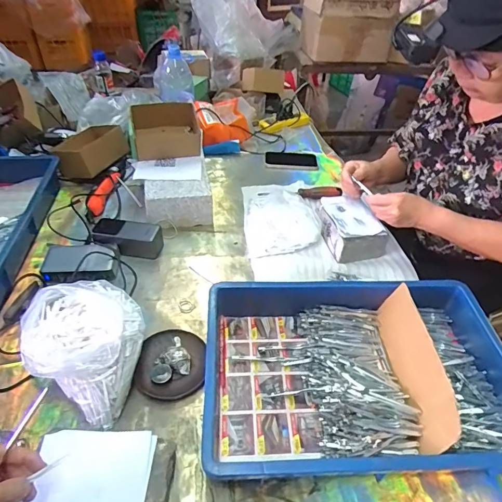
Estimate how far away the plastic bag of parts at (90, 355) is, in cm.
54.6
